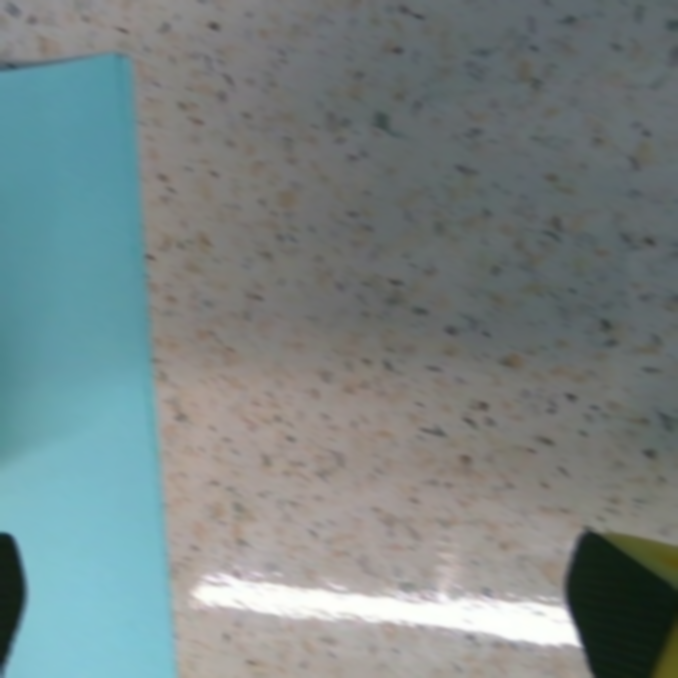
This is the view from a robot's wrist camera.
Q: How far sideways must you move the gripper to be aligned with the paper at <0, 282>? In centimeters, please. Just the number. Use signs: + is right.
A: -8.7
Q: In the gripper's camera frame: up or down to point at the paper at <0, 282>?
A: up
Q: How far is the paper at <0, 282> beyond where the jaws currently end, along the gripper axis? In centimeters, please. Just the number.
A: 9.5
